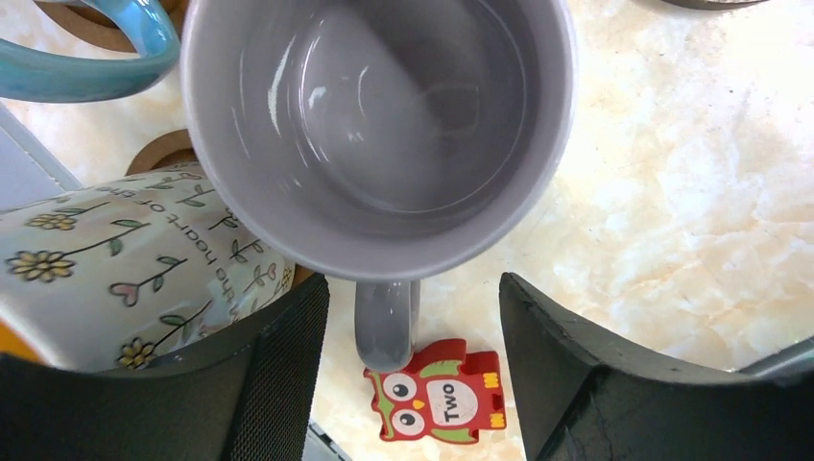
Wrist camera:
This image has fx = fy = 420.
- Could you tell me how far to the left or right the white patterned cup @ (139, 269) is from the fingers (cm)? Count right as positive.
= -7.9
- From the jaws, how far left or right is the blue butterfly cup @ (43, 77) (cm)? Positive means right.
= -9.9
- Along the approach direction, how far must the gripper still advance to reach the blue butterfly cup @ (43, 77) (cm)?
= 2.1
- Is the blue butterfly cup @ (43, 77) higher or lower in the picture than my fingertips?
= higher
